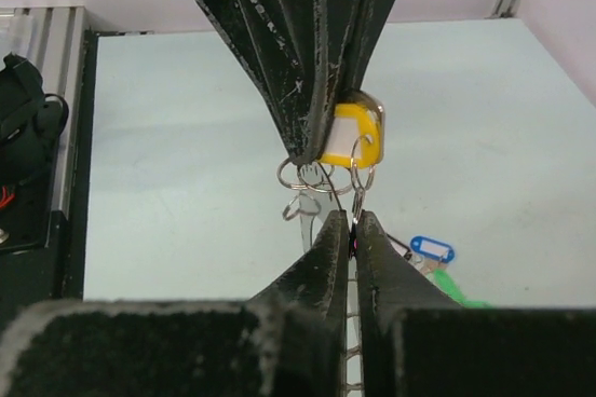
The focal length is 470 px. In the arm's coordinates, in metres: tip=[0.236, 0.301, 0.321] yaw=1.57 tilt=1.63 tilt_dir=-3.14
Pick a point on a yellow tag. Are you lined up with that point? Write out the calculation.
Yellow tag: at (355, 140)
Going straight down, the gripper lands: below the picture
Gap right in the picture ≈ -0.001 m
Gap up in the picture ≈ 0.024 m
Picture right, in the arm's axes = (cos(yaw), sin(yaw)) = (cos(1.57), sin(1.57)) = (0.001, 1.000)
Picture up, in the arm's axes = (-sin(yaw), cos(yaw)) = (-1.000, 0.001)
Move = gap right × picture right + gap up × picture up = -0.001 × (0.001, 1.000) + 0.024 × (-1.000, 0.001) = (-0.024, -0.001) m
Goal = tip + move = (0.236, 0.301) + (-0.024, -0.001) = (0.212, 0.300) m
Length of the move = √((-0.024)² + (-0.001)²) = 0.024 m
Lined up (within 0.02 m)? 0.024 ≥ 0.02, so no
